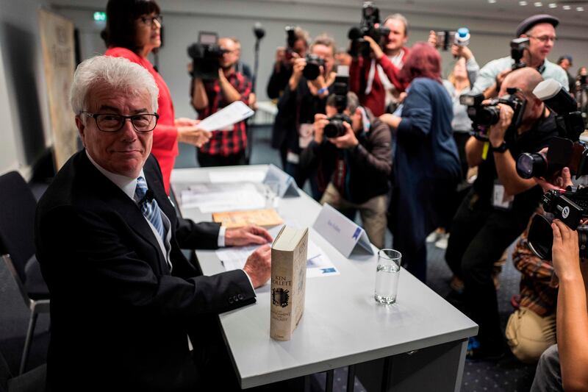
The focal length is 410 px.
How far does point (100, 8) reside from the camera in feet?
20.0

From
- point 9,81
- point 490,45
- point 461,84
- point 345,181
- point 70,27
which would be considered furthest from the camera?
point 70,27

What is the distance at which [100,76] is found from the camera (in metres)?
1.01

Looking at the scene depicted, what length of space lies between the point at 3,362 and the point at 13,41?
425 cm

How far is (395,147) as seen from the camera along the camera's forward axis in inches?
93.0

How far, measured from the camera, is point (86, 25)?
6430mm

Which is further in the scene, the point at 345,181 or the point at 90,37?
the point at 90,37

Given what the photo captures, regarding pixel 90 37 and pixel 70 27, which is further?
pixel 90 37

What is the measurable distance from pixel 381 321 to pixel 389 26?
2.51 meters

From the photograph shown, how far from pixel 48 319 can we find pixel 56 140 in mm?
2765

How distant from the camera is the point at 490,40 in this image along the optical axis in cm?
187

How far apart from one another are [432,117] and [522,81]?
23.9 inches

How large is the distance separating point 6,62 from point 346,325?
14.2 feet

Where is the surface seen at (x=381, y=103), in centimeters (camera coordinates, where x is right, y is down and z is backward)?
(65, -69, -306)

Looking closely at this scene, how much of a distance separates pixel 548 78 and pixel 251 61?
22.4 ft

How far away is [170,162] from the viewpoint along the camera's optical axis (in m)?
2.02

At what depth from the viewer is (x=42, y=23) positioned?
4082 mm

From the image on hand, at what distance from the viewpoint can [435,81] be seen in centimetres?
220

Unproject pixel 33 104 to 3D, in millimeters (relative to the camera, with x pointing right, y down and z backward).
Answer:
(-3055, -1077, -4785)

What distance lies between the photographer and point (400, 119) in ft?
7.24

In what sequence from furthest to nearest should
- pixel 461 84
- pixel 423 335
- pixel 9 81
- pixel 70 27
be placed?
1. pixel 70 27
2. pixel 9 81
3. pixel 461 84
4. pixel 423 335

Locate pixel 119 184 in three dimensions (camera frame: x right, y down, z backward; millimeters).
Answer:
(-461, -29, -1077)

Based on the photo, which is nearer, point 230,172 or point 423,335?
point 423,335
